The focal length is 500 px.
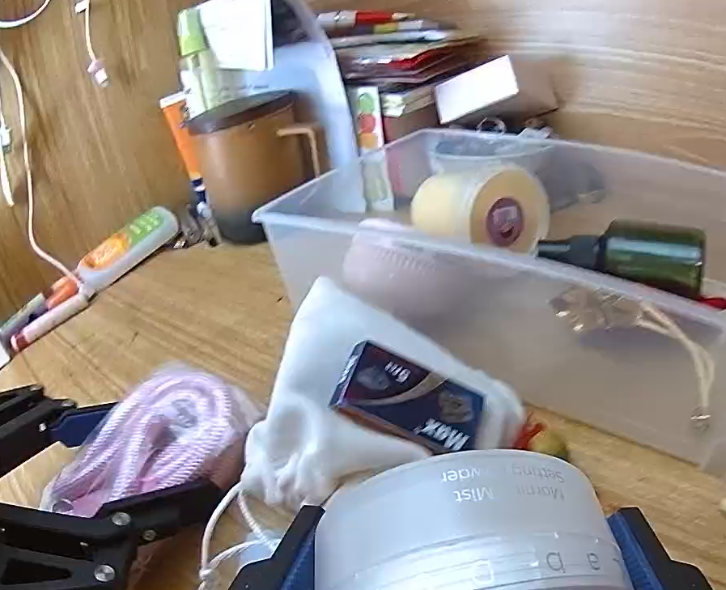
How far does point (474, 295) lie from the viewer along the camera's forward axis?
0.193 metres

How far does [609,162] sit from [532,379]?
15.8 cm

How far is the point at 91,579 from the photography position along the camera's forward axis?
0.122m

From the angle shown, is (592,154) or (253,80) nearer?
(592,154)

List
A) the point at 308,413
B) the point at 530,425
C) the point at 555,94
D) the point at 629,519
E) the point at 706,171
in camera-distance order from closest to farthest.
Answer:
the point at 629,519
the point at 308,413
the point at 530,425
the point at 706,171
the point at 555,94

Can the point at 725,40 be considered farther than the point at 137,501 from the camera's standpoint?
Yes

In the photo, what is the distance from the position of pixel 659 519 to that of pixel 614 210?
20.0 cm

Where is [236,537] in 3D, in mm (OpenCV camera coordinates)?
(-55, 94, 182)

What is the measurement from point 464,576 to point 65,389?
0.334 meters

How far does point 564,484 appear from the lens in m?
0.081

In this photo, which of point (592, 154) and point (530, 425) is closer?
point (530, 425)

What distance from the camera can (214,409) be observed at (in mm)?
202

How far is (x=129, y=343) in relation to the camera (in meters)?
0.335

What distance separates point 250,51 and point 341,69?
75 millimetres

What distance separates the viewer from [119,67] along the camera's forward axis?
438 mm

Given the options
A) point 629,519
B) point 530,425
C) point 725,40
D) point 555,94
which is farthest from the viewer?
point 555,94

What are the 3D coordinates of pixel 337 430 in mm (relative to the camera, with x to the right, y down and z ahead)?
(-8, 40, 147)

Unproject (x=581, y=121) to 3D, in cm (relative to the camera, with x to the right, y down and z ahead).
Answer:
(17.5, -15.4, 38.0)

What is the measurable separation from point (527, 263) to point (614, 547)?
0.110 metres

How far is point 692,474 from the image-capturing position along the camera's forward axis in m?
0.157

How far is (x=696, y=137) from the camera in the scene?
31.8 centimetres

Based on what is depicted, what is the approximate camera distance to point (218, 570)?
0.555ft
